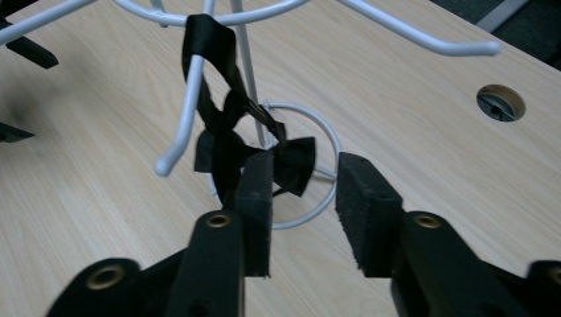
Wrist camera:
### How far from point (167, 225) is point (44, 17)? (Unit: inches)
8.3 in

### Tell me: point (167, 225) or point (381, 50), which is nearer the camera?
Point (167, 225)

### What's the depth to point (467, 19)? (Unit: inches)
45.8 in

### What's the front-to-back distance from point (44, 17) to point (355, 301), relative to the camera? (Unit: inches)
5.7 in

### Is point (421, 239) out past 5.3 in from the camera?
No

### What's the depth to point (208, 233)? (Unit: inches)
2.6 in

